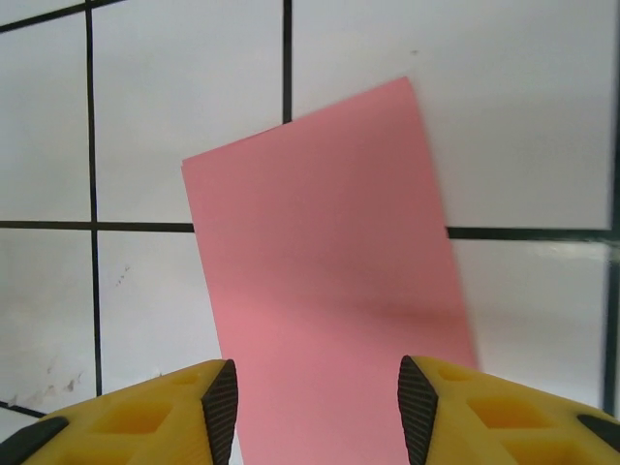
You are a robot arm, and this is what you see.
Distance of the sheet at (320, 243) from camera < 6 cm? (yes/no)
no
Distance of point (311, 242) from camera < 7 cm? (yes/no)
no
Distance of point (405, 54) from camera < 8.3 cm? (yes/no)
no
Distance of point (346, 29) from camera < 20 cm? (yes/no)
yes
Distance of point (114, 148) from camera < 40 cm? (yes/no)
yes
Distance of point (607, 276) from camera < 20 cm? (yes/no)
yes
